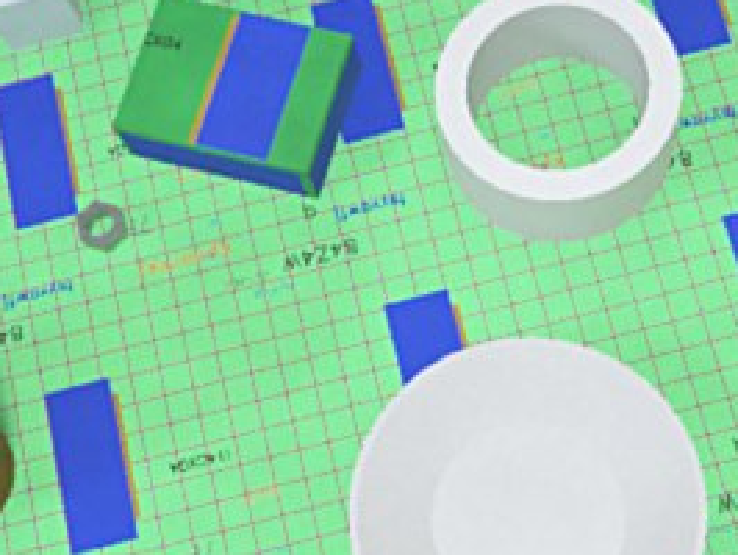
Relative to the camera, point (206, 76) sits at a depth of 66.3cm.
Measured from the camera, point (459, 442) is 61.8cm away.
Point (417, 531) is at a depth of 60.6cm.
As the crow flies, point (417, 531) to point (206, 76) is 21.7cm.
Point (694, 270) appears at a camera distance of 63.4cm.
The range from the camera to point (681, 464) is 58.8cm.
